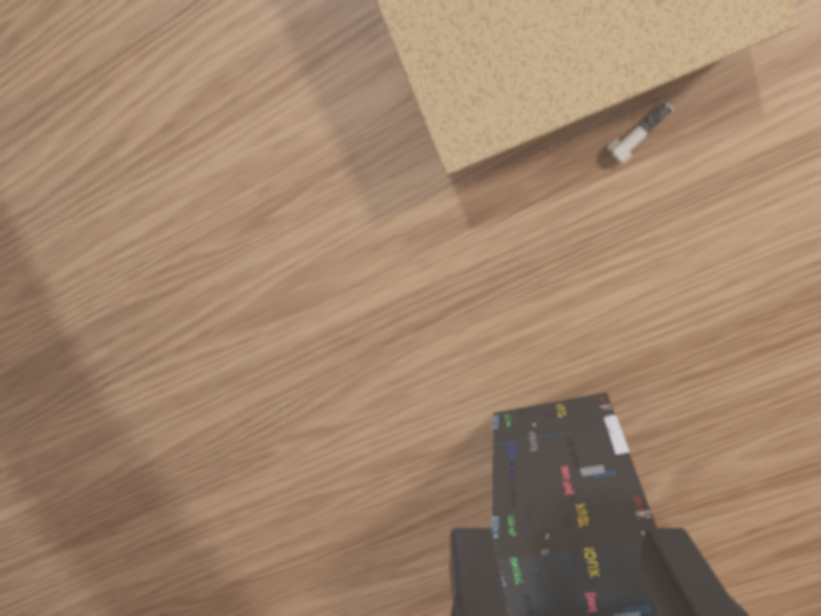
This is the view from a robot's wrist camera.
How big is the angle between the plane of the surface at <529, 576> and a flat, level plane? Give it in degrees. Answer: 0
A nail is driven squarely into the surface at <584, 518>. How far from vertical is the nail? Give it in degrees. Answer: 90
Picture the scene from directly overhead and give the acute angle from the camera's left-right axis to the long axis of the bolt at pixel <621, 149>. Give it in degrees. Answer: 46
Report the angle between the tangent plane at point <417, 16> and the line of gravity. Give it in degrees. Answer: 90
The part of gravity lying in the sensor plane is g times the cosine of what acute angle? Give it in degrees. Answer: 70
